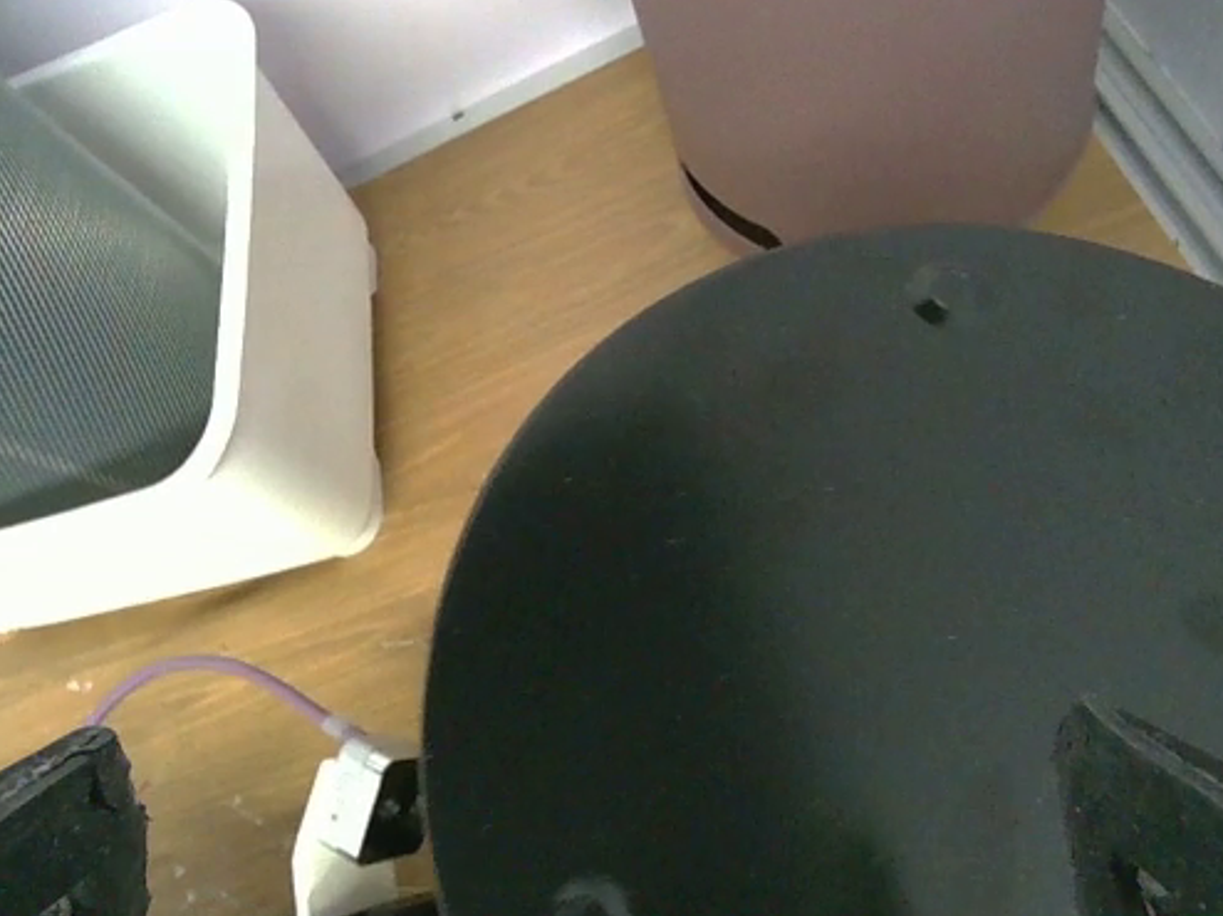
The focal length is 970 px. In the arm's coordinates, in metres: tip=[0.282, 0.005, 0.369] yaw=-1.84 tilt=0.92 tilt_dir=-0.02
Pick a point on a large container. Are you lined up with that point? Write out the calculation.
Large container: at (870, 16)
Going straight down, the gripper lands at: (867, 846)
Offset right in the picture ≈ 0.047 m
Offset up in the picture ≈ 0.273 m
Picture right, in the arm's axes = (cos(yaw), sin(yaw)) = (cos(-1.84), sin(-1.84)) = (-0.266, -0.964)
Picture up, in the arm's axes = (-sin(yaw), cos(yaw)) = (0.964, -0.266)
Move = offset right × picture right + offset up × picture up = 0.047 × (-0.266, -0.964) + 0.273 × (0.964, -0.266) = (0.251, -0.118) m
New position = tip + move = (0.282, 0.005) + (0.251, -0.118) = (0.533, -0.113) m
Distance to move = √(0.251² + (-0.118)²) = 0.277 m
Lined up (within 0.02 m)? 0.277 ≥ 0.02, so no
